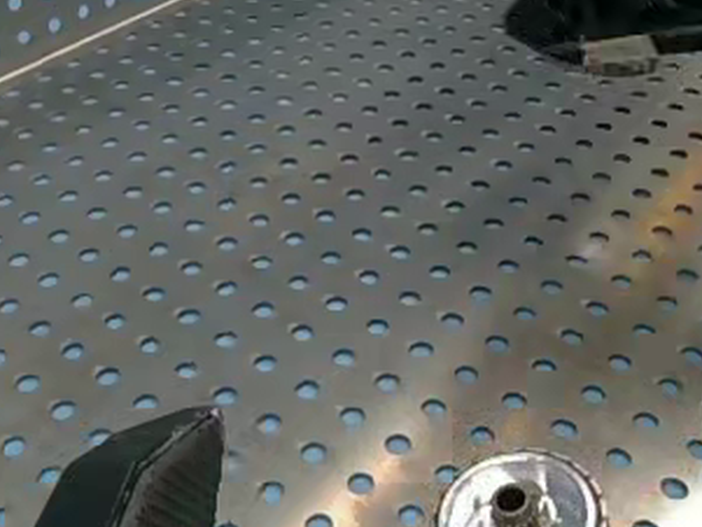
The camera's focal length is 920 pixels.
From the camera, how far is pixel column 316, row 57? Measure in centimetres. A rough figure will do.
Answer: Around 41 centimetres.
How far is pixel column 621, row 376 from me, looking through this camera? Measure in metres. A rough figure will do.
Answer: 0.26 metres.
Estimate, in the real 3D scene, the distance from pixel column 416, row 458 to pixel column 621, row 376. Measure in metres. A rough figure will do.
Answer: 0.07 metres
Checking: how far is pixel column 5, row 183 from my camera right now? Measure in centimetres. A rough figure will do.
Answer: About 34 centimetres from the camera.
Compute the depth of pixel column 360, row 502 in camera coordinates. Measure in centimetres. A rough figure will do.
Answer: About 23 centimetres from the camera.
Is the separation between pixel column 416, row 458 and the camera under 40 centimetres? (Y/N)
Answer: Y.
